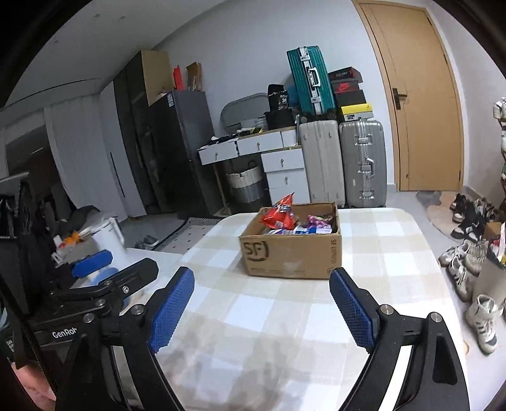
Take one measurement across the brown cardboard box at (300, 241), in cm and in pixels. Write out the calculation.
Actual span ≈ 20.9 cm
Endpoints: (239, 241), (341, 241)
Apparent span = 341 - 239 = 102 px
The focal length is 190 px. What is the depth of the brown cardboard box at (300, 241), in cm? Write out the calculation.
Distance = focal length · actual span / apparent span = 190 · 20.9 / 102 = 38.9 cm
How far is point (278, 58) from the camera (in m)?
1.521
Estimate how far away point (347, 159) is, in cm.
137.3
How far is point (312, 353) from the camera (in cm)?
24.0
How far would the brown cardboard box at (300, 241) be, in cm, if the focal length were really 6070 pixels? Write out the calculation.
Distance = focal length · actual span / apparent span = 6070 · 20.9 / 102 = 1243.8 cm
